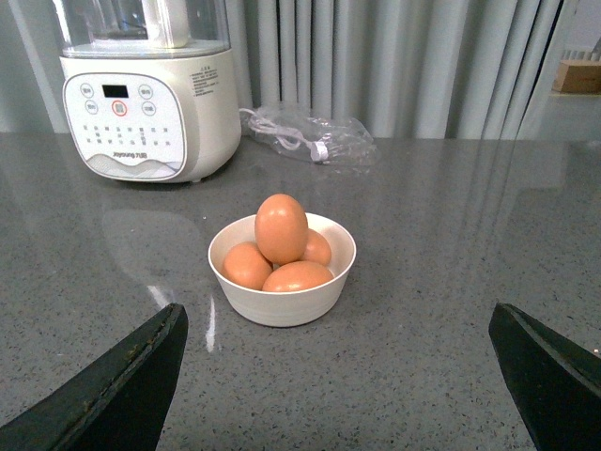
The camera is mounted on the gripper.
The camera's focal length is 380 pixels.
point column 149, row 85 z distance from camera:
42.2 cm
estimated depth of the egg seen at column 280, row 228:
28.6 cm
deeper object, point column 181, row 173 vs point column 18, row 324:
Point column 181, row 173
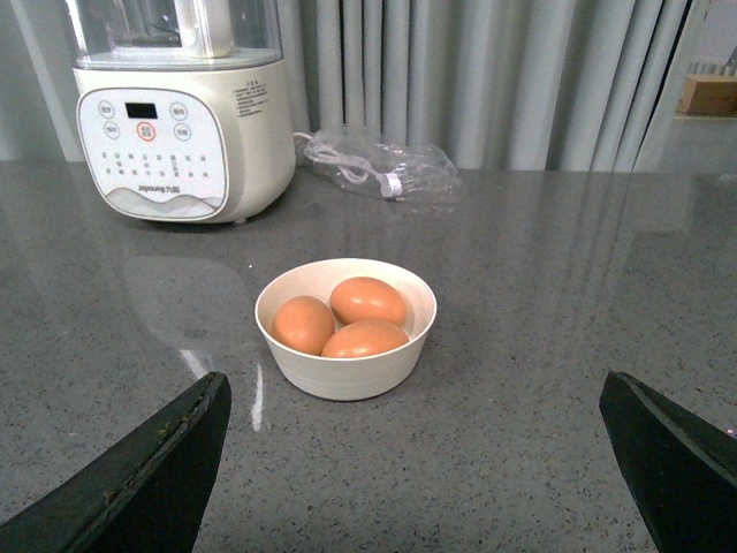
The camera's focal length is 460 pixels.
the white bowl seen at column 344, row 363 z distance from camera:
25.7 cm
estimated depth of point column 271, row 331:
29.8 cm
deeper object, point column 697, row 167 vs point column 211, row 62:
Point column 697, row 167
